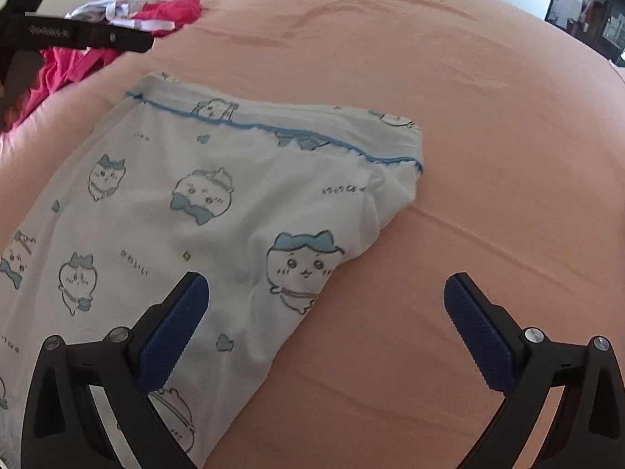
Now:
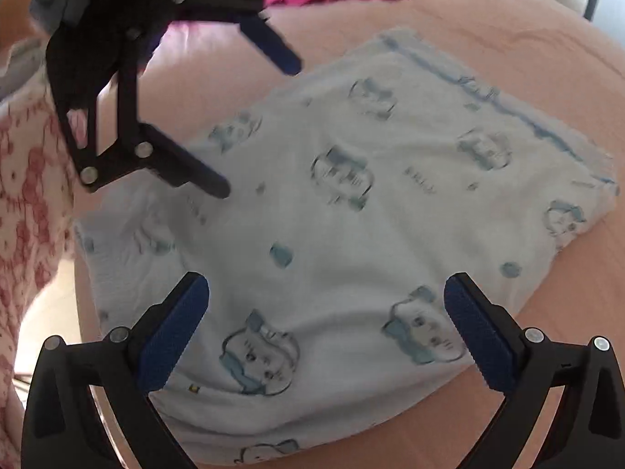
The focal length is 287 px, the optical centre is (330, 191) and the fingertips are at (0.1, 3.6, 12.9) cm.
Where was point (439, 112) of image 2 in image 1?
[165, 162]
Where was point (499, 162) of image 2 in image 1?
[220, 206]
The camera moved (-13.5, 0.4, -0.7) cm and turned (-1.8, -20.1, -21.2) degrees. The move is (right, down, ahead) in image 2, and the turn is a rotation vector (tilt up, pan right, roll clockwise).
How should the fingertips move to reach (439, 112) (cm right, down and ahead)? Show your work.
In image 1: (165, 162)
Lens distortion: too large to triangulate
Depth ≈ 20.0 cm
Right of the camera ≈ 8.2 cm
Down from the camera ≈ -6.0 cm
From the fingertips = (right, down, depth) − fingertips = (8.2, -6.0, 20.0) − (0.1, 3.6, 12.9) = (8.1, -9.6, 7.1) cm
If I closed now, would that point be between the fingertips? no
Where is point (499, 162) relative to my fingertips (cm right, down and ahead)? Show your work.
In image 1: (220, 206)
Lens distortion: too large to triangulate
Depth ≈ 17.1 cm
Right of the camera ≈ 11.5 cm
Down from the camera ≈ -2.0 cm
From the fingertips = (right, down, depth) − fingertips = (11.5, -2.0, 17.1) − (0.1, 3.6, 12.9) = (11.4, -5.6, 4.2) cm
If I closed now, would that point be between the fingertips? no
